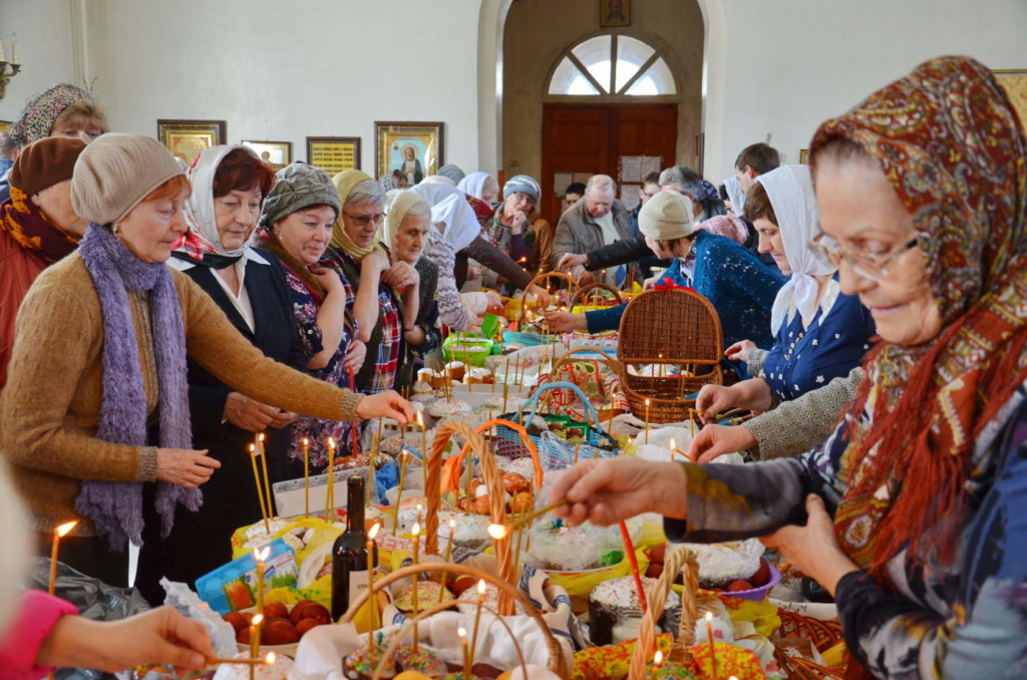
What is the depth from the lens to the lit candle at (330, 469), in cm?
191.3
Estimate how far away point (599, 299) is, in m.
6.061
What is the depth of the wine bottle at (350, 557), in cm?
153.0
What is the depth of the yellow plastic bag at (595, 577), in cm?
168.2
